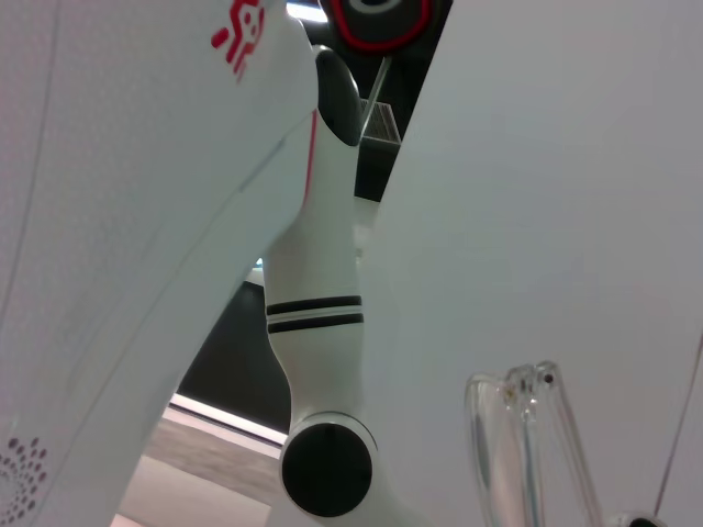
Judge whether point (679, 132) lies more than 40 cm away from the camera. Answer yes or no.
yes
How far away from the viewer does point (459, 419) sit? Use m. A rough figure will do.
approx. 0.75 m
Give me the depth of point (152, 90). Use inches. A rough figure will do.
approx. 8 in
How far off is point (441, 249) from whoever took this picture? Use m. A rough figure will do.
approx. 0.79 m
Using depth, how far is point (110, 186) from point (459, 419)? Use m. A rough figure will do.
approx. 0.60 m
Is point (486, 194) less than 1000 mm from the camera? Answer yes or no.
yes
